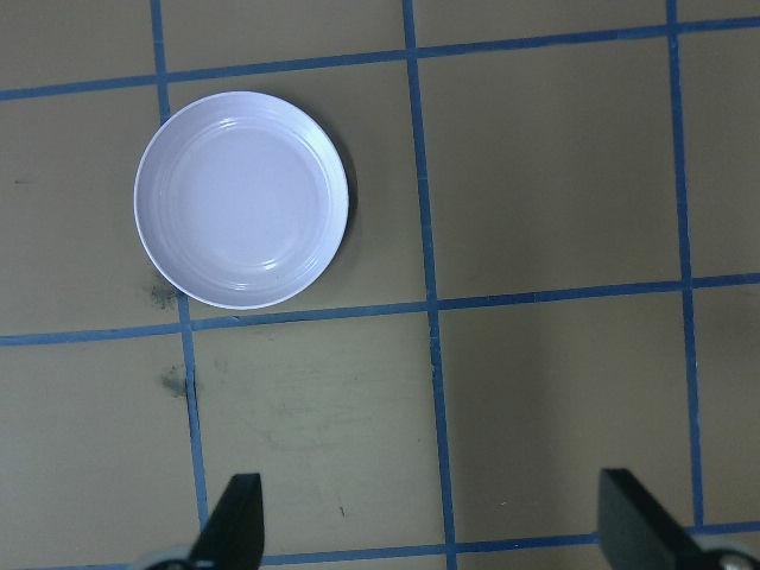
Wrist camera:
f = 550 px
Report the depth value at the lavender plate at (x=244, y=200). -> The lavender plate at (x=244, y=200) sits about 52 cm away.
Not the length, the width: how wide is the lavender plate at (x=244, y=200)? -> 20 cm wide.
